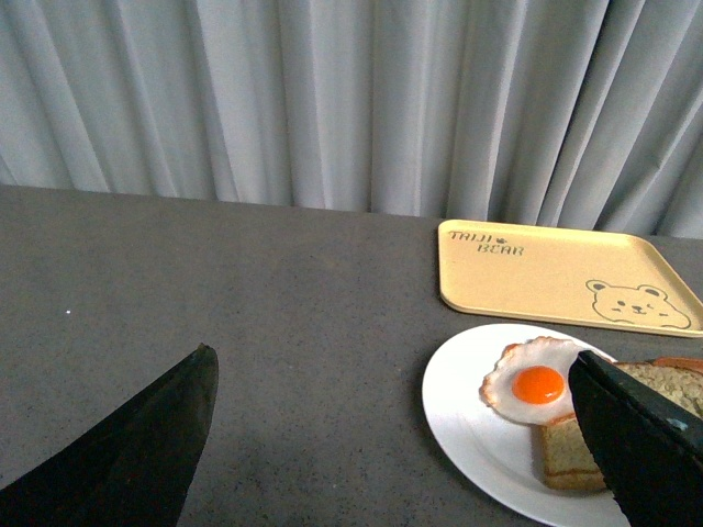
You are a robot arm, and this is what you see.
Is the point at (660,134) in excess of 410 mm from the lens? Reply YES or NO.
YES

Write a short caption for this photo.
Robot gripper over a breakfast table

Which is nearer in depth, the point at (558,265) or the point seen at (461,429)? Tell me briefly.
The point seen at (461,429), I think.

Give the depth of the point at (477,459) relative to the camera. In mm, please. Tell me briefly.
The depth is 330 mm.

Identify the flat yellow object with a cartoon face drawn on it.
It is a shallow tray with a bear design.

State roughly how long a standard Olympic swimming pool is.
50 metres

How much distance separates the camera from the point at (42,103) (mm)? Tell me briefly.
About 694 mm from the camera.

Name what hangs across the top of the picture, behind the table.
It is a pale grey curtain.

